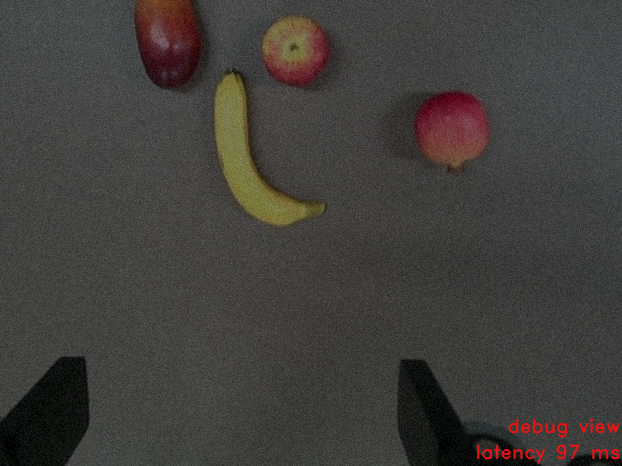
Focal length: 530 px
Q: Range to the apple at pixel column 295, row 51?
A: 53.3 cm
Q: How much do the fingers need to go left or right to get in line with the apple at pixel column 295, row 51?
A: 2.9 cm right
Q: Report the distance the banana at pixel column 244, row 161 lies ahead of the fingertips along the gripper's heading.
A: 42.9 cm
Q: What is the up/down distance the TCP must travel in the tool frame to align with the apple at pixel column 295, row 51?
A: 16.6 cm up
